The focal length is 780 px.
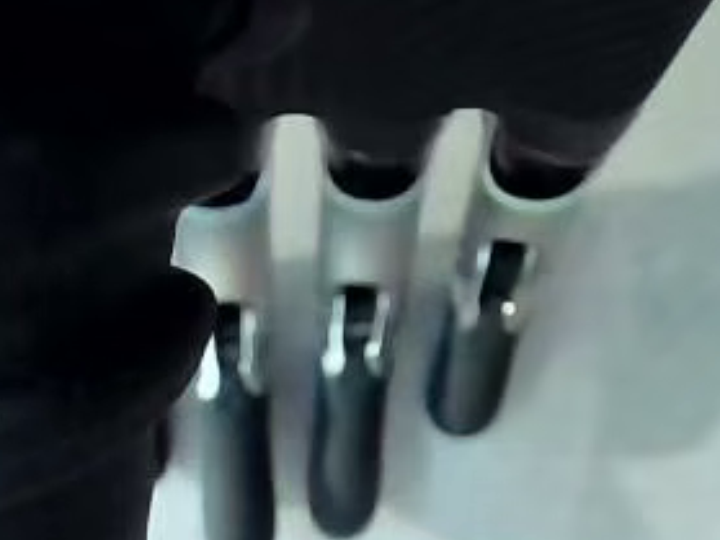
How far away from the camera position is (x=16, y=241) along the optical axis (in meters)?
0.051

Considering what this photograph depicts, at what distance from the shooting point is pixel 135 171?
0.189 ft

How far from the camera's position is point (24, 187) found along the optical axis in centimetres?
5.0

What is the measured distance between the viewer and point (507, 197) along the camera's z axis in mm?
147

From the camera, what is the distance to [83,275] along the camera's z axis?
5.7 cm

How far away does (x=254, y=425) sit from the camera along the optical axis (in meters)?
0.160

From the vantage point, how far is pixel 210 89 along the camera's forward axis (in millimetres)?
66
